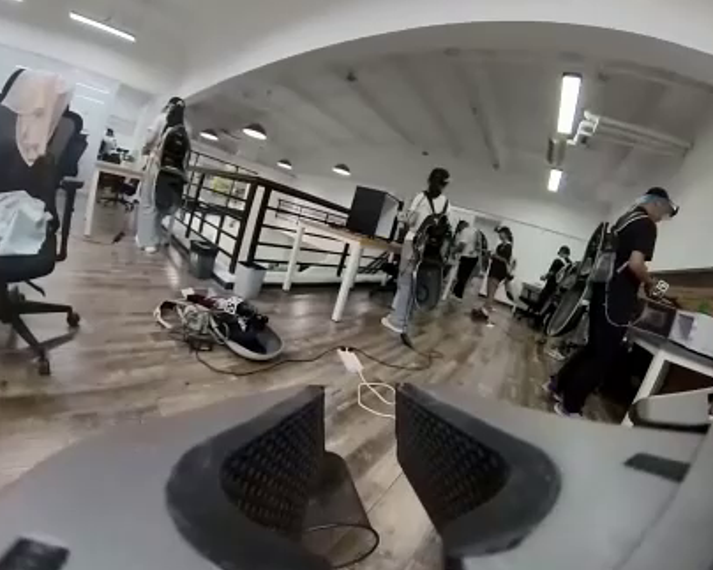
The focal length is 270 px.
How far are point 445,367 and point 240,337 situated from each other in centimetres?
152.8

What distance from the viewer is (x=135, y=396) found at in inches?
33.32

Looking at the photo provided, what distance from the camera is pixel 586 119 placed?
2.059 meters

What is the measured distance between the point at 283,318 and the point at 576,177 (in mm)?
6177

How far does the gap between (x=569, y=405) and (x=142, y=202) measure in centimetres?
435.4

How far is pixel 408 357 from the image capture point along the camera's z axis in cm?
204.2

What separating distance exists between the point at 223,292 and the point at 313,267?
52.55 inches

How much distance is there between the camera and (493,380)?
2.011 m

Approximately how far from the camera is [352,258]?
2207 mm

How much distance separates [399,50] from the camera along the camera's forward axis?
4.747ft

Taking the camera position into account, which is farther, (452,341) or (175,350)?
(452,341)

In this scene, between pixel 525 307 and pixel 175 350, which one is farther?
pixel 525 307

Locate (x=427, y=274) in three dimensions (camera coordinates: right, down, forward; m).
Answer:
(0.650, -0.090, 2.371)

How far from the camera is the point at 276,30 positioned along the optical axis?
2032 mm

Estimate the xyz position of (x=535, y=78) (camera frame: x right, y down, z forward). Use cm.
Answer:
(233.3, -260.1, 241.5)

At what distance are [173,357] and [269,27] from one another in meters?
3.395

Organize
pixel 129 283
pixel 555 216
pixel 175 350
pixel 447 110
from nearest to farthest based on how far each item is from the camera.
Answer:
pixel 175 350 → pixel 129 283 → pixel 447 110 → pixel 555 216

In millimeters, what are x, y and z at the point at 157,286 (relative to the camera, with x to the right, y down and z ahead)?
(-1511, 46, 1768)

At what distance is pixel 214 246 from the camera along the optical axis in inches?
91.89

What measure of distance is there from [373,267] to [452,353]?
7.621 feet

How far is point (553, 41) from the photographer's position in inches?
34.74

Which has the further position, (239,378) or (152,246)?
(152,246)

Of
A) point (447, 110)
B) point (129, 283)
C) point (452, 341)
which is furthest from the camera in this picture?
point (447, 110)
